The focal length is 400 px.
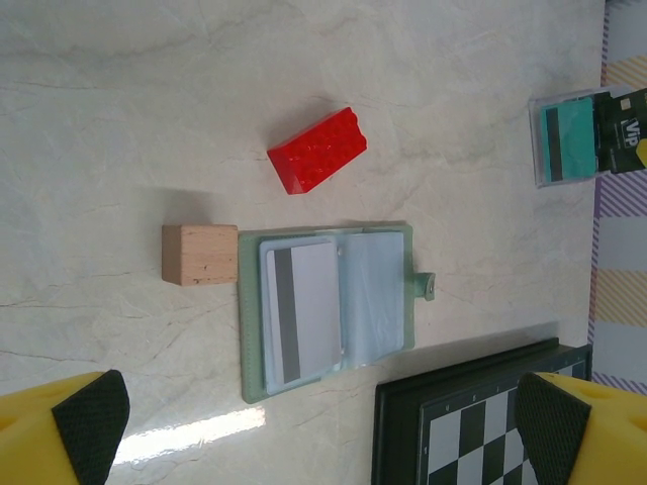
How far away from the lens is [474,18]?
1.279 feet

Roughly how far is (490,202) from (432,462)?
0.260 metres

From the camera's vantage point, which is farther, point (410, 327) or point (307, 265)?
point (410, 327)

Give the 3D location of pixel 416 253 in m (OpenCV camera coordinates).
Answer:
(0.085, 0.008, 0.344)

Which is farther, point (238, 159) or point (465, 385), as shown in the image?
point (465, 385)

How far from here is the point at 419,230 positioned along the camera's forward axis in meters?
0.345

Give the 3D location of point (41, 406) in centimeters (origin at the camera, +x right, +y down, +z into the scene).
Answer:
(-5.0, 3.0, 7.1)

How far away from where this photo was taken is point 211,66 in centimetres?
22.5

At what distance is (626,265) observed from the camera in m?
0.641

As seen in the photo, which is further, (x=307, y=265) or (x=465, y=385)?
(x=465, y=385)

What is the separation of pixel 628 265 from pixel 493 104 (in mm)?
429

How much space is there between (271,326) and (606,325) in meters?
0.664

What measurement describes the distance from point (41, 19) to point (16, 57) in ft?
0.069

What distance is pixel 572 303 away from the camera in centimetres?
57.0

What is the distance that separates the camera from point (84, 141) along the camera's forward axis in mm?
187

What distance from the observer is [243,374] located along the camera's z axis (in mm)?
240

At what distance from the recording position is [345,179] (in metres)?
0.290

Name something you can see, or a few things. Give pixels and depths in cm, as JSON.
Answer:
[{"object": "card holder", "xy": [324, 308], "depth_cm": 27.0}, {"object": "checkerboard", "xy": [475, 414], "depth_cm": 33.6}, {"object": "little wooden cube", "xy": [199, 255], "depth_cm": 19.3}, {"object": "red block", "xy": [316, 149], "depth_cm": 24.9}]
